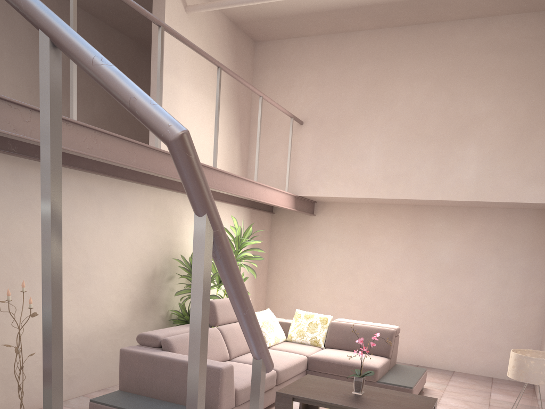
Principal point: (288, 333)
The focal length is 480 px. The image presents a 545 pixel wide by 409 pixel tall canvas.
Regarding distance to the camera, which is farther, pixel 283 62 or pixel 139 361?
pixel 283 62

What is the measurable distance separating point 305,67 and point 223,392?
16.0 ft

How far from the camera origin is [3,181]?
3566 millimetres

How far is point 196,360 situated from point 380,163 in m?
5.72

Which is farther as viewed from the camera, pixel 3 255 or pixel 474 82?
pixel 474 82

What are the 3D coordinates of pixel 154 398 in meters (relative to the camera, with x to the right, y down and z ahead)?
(-1.09, 0.52, 3.90)

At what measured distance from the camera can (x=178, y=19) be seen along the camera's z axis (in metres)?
5.18

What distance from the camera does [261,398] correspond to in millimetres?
1382

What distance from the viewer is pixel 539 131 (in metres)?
5.40

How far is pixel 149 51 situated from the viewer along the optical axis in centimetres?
720

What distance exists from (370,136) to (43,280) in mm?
5838

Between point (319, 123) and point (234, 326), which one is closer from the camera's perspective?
point (234, 326)

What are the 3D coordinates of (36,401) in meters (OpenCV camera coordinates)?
(-2.14, 0.58, 4.10)

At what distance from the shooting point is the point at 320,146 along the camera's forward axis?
644cm

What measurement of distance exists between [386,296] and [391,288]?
138mm

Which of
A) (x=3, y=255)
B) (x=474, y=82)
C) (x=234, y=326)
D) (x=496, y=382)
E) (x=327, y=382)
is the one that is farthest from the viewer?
(x=496, y=382)

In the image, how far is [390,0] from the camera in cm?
528

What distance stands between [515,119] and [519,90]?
0.30 m

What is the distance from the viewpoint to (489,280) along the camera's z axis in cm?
643

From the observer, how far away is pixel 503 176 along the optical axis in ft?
18.4

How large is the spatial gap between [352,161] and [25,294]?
14.0 feet

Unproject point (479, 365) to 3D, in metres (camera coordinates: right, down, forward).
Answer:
(2.61, 0.44, 6.62)

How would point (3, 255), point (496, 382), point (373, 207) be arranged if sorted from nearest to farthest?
point (3, 255) < point (496, 382) < point (373, 207)
